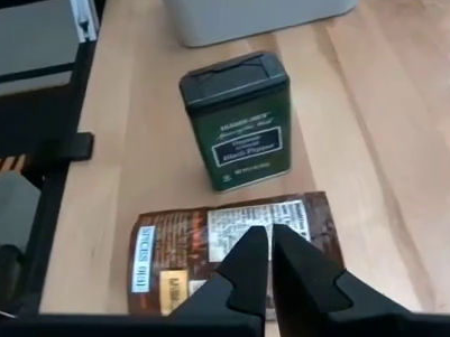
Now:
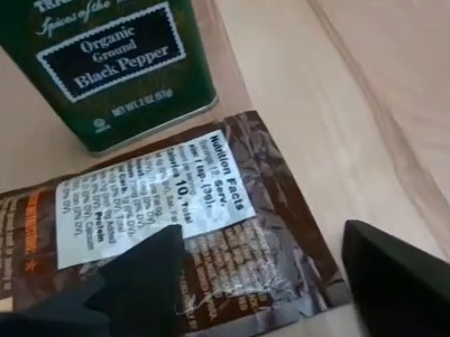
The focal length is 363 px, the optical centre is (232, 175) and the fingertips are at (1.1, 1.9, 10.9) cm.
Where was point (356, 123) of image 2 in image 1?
[372, 196]
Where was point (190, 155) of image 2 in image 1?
[282, 212]
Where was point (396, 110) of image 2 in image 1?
[396, 190]
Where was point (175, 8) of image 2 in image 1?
[283, 128]
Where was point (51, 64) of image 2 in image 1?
[216, 150]
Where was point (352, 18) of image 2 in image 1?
[379, 127]
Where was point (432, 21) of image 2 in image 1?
[427, 138]
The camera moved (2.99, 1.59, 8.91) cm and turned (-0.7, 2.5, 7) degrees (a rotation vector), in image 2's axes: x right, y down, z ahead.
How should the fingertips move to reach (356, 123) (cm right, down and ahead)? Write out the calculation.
Match in image 1: (372, 196)
Lens distortion: small
Without the rotation = (372, 196) rotated by (0.7, -2.5, -7) degrees = (355, 175)
Shift in y = 175 - 123 = 52 px
Pixels from centre = 175 - 175 = 0 px
Depth = (focal length * move down - pixels from centre * move ahead) / shift = (363 * 1.59 - 0 * 8.91) / 52 = (577.17 - 0) / 52 = 577.17 / 52 = 11.1 cm
Right of the camera = (x - centre x) * depth / focal length = (356 - 232) * 11.1 / 363 = 3.8 cm
Down from the camera = (y - centre y) * depth / focal length = (123 - 175) * 11.1 / 363 = -1.6 cm
From the fingertips = (right, down, depth) - fingertips = (3.8, -1.6, 11.1) - (1.1, 1.9, 10.9) = (2.7, -3.5, 0.2) cm
Would closing now pinch that exact spot? no
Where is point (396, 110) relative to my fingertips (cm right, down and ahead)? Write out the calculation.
Match in image 1: (396, 190)
Lens distortion: small
Without the rotation = (396, 190) rotated by (0.7, -2.5, -7) degrees = (378, 167)
Shift in y = 167 - 110 = 57 px
Pixels from centre = 167 - 175 = -8 px
Depth = (focal length * move down - pixels from centre * move ahead) / shift = (363 * 1.59 - (-8) * 8.91) / 57 = (577.17 - (-71.28)) / 57 = 648.45 / 57 = 11.4 cm
Right of the camera = (x - centre x) * depth / focal length = (396 - 232) * 11.4 / 363 = 5.2 cm
Down from the camera = (y - centre y) * depth / focal length = (110 - 175) * 11.4 / 363 = -2.0 cm
From the fingertips = (right, down, depth) - fingertips = (5.2, -2.0, 11.4) - (1.1, 1.9, 10.9) = (4.1, -3.9, 0.5) cm
Would closing now pinch that exact spot? no
